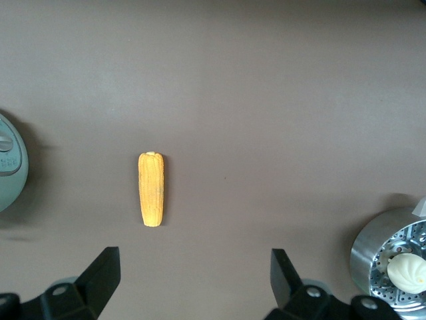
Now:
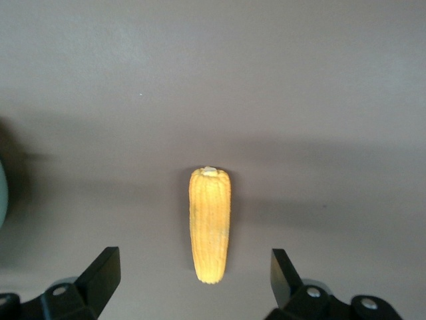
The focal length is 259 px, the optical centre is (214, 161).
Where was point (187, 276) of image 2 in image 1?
[140, 228]
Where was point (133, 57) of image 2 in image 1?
[109, 88]
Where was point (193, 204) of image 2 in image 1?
[139, 172]
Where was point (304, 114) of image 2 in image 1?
[207, 120]
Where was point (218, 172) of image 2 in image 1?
[155, 153]
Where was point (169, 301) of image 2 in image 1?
[128, 248]
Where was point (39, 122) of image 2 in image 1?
[51, 126]
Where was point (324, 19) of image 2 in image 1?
[213, 68]
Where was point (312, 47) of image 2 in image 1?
[208, 82]
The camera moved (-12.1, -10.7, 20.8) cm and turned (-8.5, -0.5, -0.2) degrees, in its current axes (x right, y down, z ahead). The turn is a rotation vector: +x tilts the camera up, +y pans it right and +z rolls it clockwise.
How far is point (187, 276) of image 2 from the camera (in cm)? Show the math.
Match in image 1: (140, 228)
Lens distortion: small
With the camera's turn undone = (140, 228) rotated by (8.5, 0.5, 0.2) degrees = (144, 188)
Disparity in y = 188 - 276 = -88 px
Pixels from centre = 188 - 161 = 27 px
Depth = (focal length * move down - pixels from centre * move ahead) / disparity = (259 * (-10.7) - 27 * 20.8) / (-88) = (-2771.3 - 561.6) / (-88) = -3332.9 / (-88) = 37.9 cm
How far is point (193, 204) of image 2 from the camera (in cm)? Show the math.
Match in image 1: (139, 172)
Lens distortion: small
With the camera's turn undone = (139, 172) rotated by (8.5, 0.5, 0.2) degrees = (141, 133)
Disparity in y = 133 - 204 = -71 px
Pixels from centre = 133 - 161 = -28 px
Depth = (focal length * move down - pixels from centre * move ahead) / disparity = (259 * (-10.7) - (-28) * 20.8) / (-71) = (-2771.3 - (-582.4)) / (-71) = -2188.9 / (-71) = 30.8 cm
